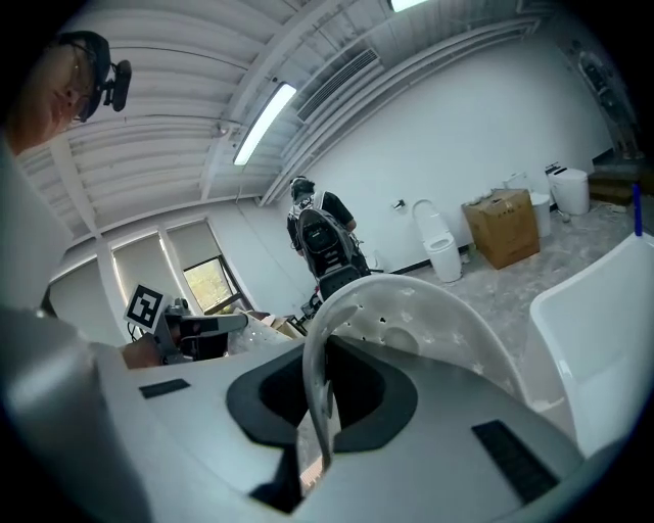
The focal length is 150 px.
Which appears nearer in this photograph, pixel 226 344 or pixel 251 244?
pixel 226 344

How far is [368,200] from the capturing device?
235.3 cm

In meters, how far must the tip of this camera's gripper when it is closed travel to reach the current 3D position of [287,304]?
2.980

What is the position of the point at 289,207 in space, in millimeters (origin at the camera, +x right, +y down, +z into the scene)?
(-795, -1219, 3184)

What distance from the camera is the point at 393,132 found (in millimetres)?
1718

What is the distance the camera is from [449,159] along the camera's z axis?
4.930ft

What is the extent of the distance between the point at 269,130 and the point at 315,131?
67.9 centimetres

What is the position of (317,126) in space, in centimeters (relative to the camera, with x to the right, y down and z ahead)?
(-13.0, -199.5, 178.6)

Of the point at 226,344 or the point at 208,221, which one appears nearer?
the point at 226,344

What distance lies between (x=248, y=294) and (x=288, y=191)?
7.291ft

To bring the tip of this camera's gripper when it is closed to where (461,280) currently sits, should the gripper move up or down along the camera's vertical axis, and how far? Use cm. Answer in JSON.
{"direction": "down", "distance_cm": 13.6}

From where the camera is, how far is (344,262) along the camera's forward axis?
102.1cm

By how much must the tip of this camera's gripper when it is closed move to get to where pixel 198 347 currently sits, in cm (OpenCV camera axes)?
(-19.1, 7.8, 7.4)

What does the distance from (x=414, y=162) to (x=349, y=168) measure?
100.6 cm

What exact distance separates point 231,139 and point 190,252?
187.1 cm

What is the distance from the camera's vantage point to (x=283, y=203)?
3.236 metres

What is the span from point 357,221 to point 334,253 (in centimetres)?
174.1

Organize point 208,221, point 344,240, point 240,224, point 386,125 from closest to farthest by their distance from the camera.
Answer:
point 344,240, point 386,125, point 208,221, point 240,224

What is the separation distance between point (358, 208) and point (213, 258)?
268.8cm

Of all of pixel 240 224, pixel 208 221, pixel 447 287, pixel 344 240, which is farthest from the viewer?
pixel 240 224

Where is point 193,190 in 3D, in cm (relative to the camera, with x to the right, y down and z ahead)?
(-220.6, -122.3, 194.6)

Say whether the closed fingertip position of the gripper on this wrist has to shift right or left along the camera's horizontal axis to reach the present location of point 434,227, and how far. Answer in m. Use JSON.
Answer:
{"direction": "right", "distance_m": 1.380}

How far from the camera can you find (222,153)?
4.910ft

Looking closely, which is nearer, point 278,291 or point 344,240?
point 344,240

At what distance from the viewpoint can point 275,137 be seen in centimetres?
195.5

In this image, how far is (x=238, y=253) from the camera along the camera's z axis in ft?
8.428

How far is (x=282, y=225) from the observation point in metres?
3.360
